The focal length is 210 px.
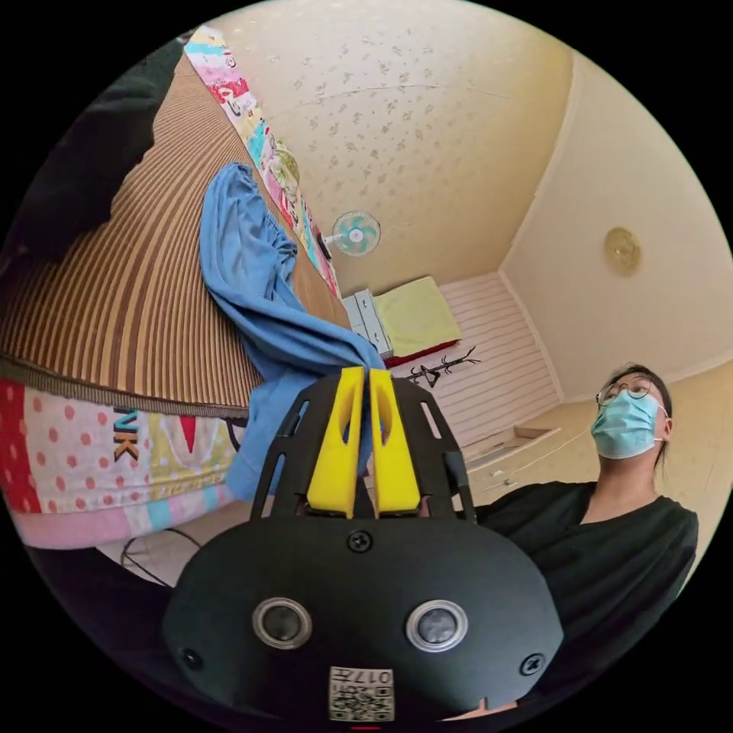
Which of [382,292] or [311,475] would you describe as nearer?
[311,475]

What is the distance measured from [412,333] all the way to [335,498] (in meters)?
2.79

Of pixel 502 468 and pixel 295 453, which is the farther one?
pixel 502 468

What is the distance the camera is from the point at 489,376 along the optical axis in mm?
2792

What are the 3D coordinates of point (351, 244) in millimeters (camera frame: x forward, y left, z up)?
(1615, 155, 1092)

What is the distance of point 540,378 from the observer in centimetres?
267.3

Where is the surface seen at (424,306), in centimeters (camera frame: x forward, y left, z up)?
(276.0, -73.6, 92.0)

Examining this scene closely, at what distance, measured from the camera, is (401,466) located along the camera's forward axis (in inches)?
2.86

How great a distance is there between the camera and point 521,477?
1.24 meters

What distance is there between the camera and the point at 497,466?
1.67 meters

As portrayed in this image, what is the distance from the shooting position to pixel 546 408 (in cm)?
258.5

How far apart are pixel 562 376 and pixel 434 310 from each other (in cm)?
222.4

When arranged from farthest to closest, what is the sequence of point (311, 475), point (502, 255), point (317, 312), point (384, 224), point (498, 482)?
point (502, 255)
point (384, 224)
point (498, 482)
point (317, 312)
point (311, 475)

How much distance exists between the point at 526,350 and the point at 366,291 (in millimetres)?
2528

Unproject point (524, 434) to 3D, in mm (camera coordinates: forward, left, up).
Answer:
(2403, -2073, -791)

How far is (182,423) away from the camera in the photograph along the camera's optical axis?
173mm

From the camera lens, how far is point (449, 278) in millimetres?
3006

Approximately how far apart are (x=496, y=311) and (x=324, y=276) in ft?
9.13

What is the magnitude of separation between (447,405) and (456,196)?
2545 millimetres

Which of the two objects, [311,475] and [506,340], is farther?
[506,340]

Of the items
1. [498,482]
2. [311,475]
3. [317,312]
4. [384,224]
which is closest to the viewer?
[311,475]

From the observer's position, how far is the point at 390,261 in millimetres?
2421

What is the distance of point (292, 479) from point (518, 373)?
3.46m
